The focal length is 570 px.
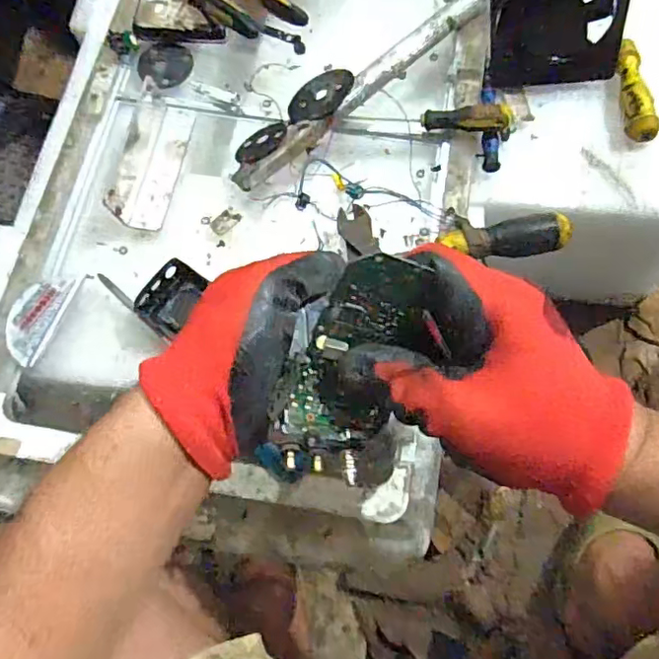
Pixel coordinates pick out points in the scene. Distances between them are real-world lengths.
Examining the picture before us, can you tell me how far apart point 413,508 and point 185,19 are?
0.513 m

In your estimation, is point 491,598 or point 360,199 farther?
point 491,598

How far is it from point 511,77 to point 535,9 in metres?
0.066

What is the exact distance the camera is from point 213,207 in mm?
528

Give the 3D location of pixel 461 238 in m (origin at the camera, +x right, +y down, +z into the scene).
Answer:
(0.114, -0.080, 0.476)

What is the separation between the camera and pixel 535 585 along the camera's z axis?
0.701 m

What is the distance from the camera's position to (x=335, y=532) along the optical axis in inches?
18.24

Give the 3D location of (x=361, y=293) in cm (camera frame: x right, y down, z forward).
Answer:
(1.5, -1.7, 25.2)

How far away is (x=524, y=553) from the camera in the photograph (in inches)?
27.93

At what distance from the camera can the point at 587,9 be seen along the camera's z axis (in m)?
0.475

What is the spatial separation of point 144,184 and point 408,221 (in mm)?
250

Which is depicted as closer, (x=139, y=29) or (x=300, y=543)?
(x=300, y=543)

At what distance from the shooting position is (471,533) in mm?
721

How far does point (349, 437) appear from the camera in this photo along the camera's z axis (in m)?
0.289

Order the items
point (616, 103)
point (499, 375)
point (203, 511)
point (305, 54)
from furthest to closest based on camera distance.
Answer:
point (305, 54)
point (616, 103)
point (203, 511)
point (499, 375)

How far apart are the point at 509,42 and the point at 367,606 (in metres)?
0.653

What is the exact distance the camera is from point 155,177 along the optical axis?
53.4 centimetres

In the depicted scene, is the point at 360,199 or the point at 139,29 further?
the point at 139,29

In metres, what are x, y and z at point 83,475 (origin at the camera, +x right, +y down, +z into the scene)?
(-0.104, 0.061, 0.258)

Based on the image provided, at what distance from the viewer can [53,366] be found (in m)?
0.514

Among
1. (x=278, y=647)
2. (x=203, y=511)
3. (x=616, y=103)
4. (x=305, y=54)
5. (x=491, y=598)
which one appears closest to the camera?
(x=203, y=511)

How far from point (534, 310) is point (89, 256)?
1.398 ft

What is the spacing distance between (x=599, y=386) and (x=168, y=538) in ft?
0.667
